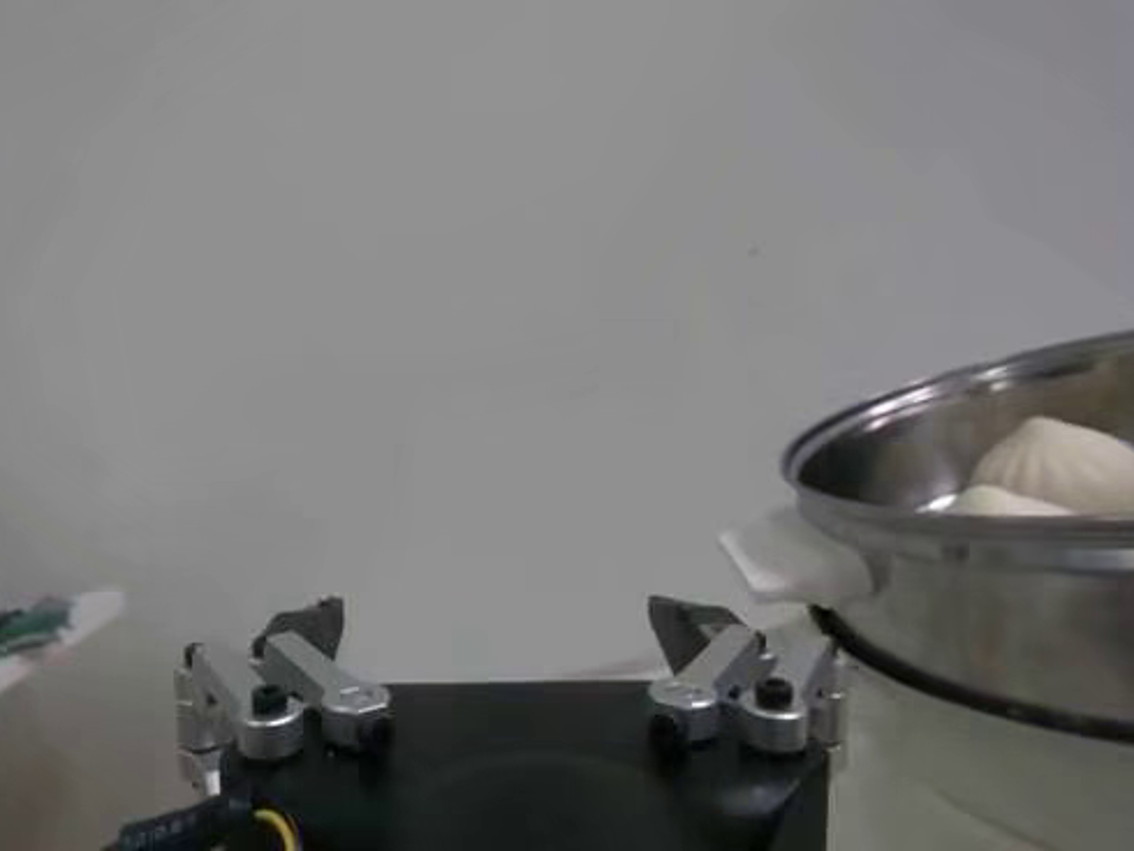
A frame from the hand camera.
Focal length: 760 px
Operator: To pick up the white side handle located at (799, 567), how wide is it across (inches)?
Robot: 1.6 in wide.
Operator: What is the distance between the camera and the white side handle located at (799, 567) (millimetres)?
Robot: Somewhere near 309 mm.
